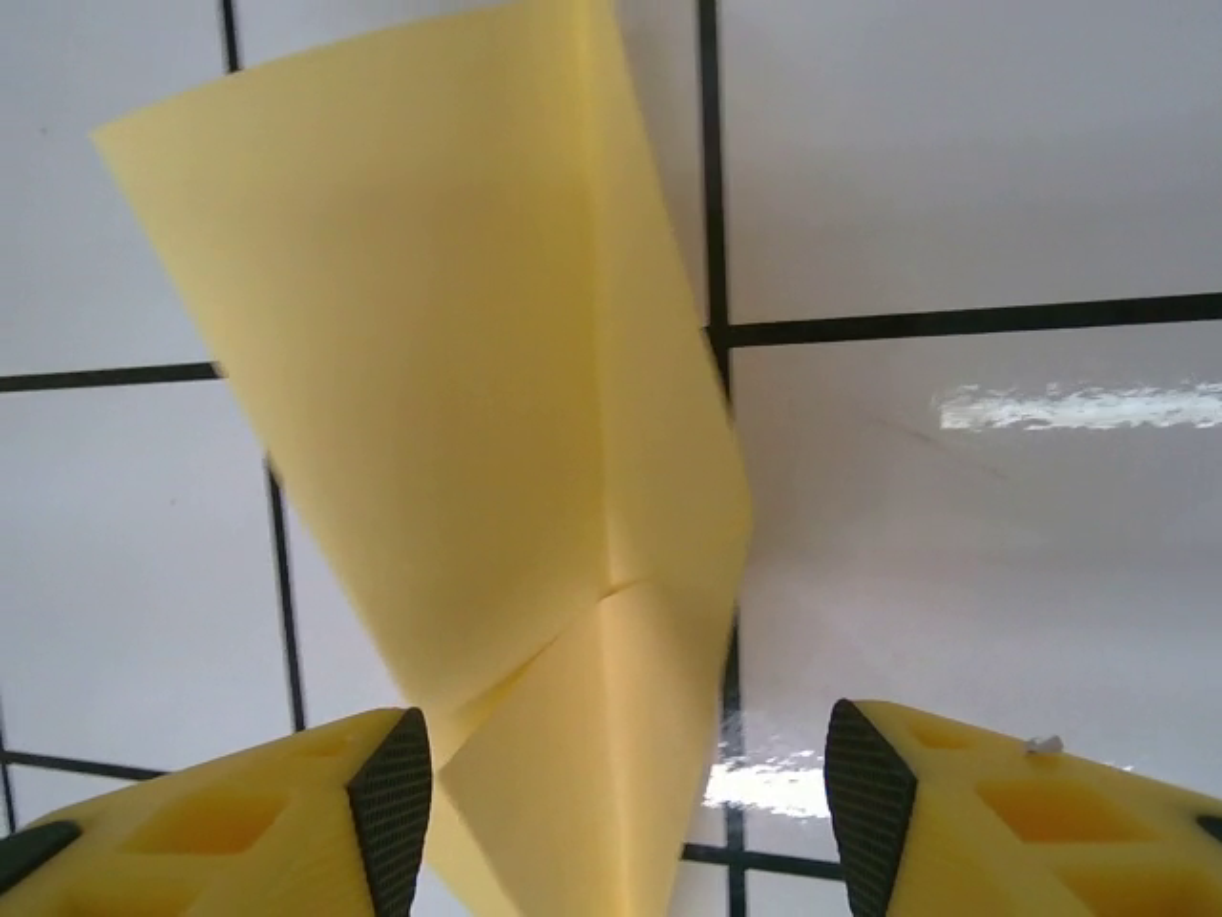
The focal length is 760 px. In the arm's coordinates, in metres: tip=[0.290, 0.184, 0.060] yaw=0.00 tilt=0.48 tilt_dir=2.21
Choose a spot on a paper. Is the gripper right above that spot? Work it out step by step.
Paper: at (440, 411)
Where the gripper would land: (705, 627)
Gap right in the picture: about -0.042 m
Gap up in the picture: about 0.042 m
Picture right, in the arm's axes = (cos(yaw), sin(yaw)) = (cos(0.00), sin(0.00)) = (1.000, 0.000)
Picture up, in the arm's axes = (-sin(yaw), cos(yaw)) = (0.000, 1.000)
Move = gap right * picture right + gap up * picture up = -0.042 * (1.000, 0.000) + 0.042 * (0.000, 1.000) = (-0.042, 0.042) m
Goal = tip + move = (0.290, 0.184) + (-0.042, 0.042) = (0.248, 0.226) m
Distance to move = sqrt((-0.042)^2 + 0.042^2) = 0.059 m
Lined up (within 0.02 m)? 0.059 >= 0.02, so no
